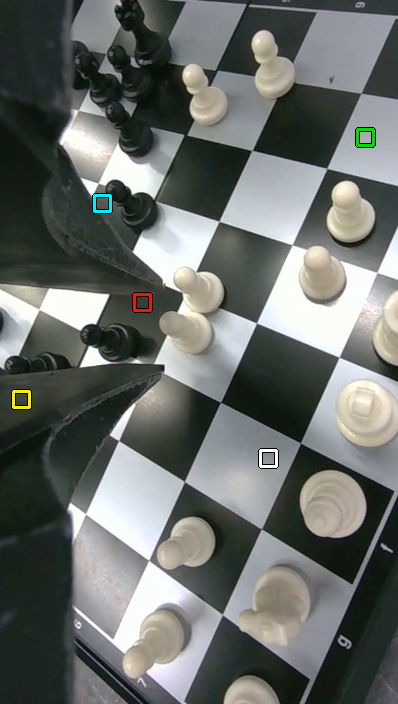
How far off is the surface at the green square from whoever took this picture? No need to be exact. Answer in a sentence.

The depth is 16 cm.

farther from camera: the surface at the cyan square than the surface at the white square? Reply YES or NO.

YES

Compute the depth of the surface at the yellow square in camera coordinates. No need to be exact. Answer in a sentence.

Its depth is about 7 cm.

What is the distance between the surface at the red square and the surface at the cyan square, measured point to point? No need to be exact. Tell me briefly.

approx 5 cm

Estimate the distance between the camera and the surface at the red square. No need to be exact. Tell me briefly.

18 cm, roughly.

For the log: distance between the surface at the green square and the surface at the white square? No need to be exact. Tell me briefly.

Approximately 12 cm.

